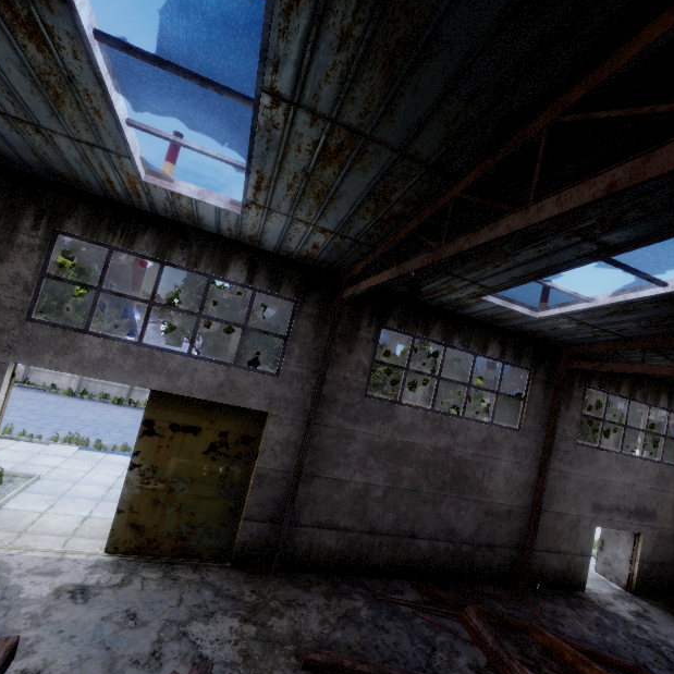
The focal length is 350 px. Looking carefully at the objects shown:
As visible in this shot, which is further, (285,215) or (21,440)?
(21,440)

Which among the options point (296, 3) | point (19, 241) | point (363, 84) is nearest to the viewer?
point (296, 3)

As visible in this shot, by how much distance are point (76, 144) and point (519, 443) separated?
1344 cm

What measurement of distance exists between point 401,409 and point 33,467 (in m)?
12.0

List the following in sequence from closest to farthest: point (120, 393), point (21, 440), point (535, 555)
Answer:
1. point (535, 555)
2. point (21, 440)
3. point (120, 393)

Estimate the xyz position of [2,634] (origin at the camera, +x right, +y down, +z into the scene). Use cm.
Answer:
(-537, 478, 559)

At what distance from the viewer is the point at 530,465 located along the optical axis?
11309 millimetres

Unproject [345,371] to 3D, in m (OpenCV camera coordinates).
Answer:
(0.24, 0.96, 9.51)

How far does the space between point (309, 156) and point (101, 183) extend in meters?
5.04

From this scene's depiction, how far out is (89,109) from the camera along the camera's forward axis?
16.8 ft

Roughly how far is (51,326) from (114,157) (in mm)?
3998

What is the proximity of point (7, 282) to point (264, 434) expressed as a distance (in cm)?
646

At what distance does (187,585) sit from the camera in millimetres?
7668

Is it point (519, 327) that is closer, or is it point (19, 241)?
point (19, 241)

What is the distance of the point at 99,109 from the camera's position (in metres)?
5.08

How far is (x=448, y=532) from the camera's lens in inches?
409

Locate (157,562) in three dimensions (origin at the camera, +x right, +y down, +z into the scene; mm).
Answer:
(-4209, 5292, 8156)

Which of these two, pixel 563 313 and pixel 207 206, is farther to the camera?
pixel 563 313

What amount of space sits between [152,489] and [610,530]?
16.6m

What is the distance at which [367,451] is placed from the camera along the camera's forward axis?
31.7 feet

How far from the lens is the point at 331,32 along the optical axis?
3.34 meters

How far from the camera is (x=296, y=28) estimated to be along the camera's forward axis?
11.1 ft

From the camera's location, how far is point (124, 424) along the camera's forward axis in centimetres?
1823
